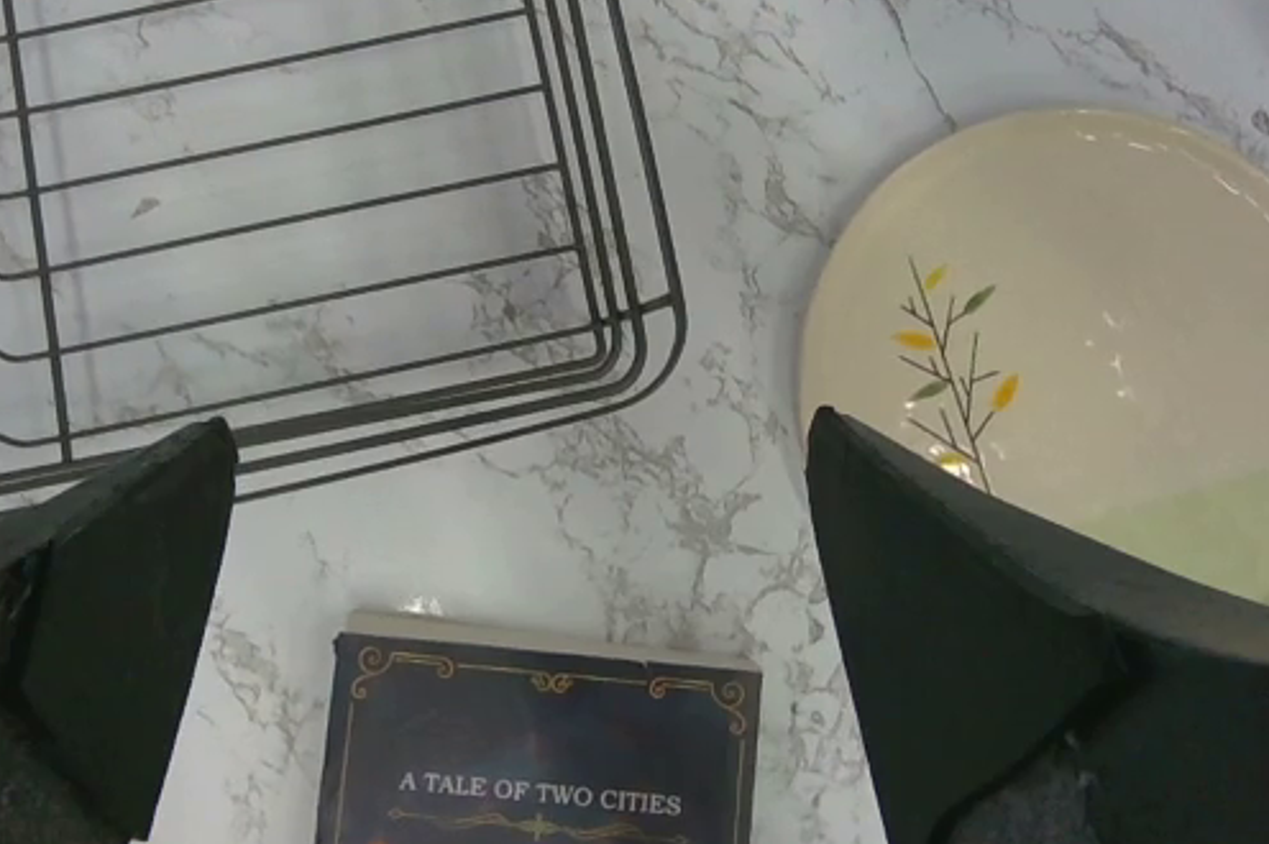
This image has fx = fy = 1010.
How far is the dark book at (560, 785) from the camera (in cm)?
34.1
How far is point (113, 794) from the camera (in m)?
0.106
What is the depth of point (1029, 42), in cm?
38.8
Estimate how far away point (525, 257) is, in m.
0.379
